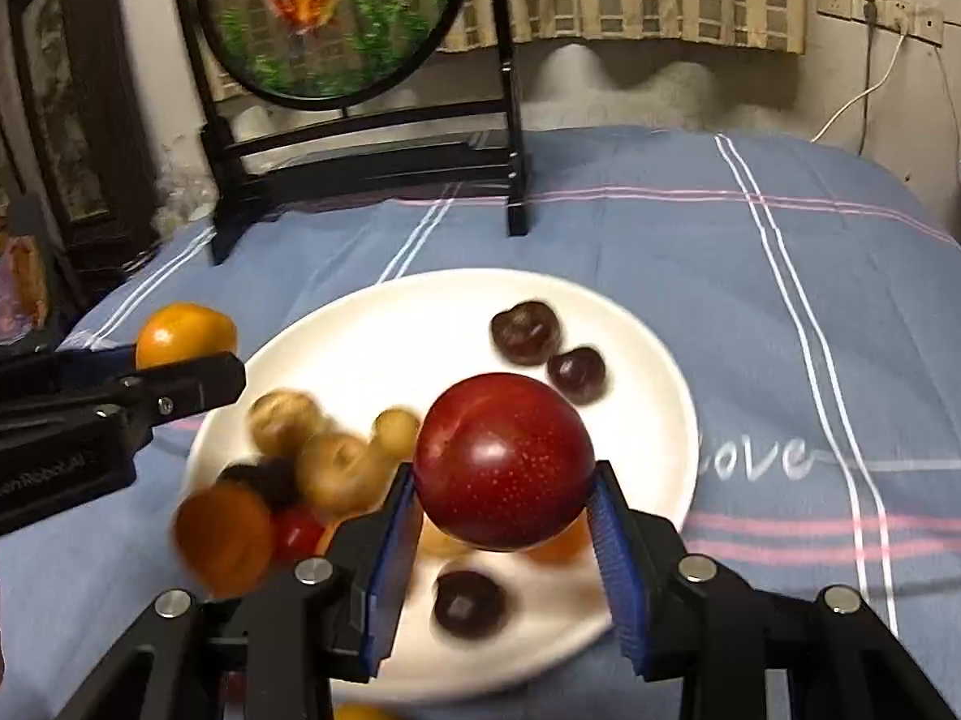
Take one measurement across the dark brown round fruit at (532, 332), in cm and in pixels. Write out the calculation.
Real size ≈ 3.9 cm
Edges: (497, 349), (559, 320)
Size in pixels = √((559 - 497)² + (349 - 320)²) = 68 px
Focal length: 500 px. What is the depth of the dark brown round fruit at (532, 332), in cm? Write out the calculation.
Depth = focal length · real size / size in pixels = 500 · 3.9 / 68 = 28.7 cm
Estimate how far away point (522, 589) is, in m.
0.189
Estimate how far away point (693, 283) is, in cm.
33.0
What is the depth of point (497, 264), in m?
0.404
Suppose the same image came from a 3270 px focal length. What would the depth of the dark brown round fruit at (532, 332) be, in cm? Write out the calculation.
Depth = focal length · real size / size in pixels = 3270 · 3.9 / 68 = 187.5 cm
